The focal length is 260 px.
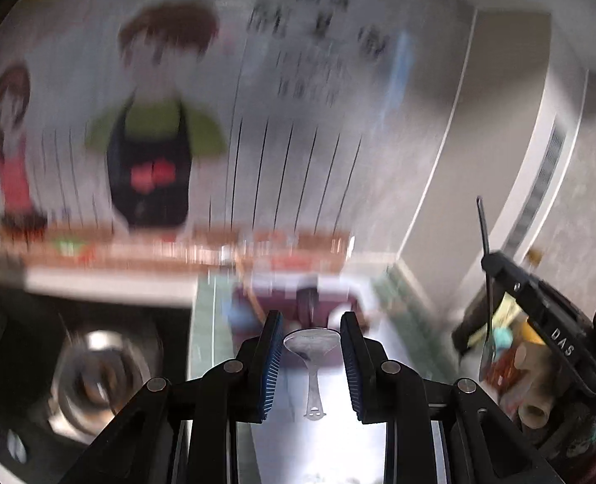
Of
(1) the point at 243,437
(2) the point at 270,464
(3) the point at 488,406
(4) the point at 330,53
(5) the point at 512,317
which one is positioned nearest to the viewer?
(3) the point at 488,406

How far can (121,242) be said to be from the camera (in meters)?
0.432

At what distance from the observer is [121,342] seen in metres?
0.326

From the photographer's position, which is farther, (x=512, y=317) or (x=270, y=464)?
(x=512, y=317)

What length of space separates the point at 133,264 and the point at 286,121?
40.7 centimetres

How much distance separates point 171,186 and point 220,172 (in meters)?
0.092

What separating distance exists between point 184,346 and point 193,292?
4.97 inches

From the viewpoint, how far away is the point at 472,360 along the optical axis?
0.371 m

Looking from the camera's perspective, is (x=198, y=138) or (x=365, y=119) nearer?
(x=198, y=138)

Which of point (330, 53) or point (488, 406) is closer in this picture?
point (488, 406)

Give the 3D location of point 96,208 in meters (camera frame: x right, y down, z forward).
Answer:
(-0.388, -0.068, 0.379)

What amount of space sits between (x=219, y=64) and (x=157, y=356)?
0.449 m

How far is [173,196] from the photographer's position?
1.342 ft

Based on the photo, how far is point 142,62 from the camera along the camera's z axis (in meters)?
0.265

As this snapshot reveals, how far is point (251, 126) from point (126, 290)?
0.389 meters

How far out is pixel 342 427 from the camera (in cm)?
29.5

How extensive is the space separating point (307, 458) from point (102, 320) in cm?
40.6

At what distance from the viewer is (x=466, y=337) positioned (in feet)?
1.359

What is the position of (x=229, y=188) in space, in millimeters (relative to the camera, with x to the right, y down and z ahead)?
(-119, -92, 424)

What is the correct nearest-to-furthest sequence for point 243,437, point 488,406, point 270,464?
1. point 488,406
2. point 270,464
3. point 243,437

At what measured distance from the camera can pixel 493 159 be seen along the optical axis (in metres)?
0.320

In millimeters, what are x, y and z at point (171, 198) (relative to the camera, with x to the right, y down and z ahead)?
(-224, -78, 409)

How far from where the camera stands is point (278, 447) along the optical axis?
26.0cm
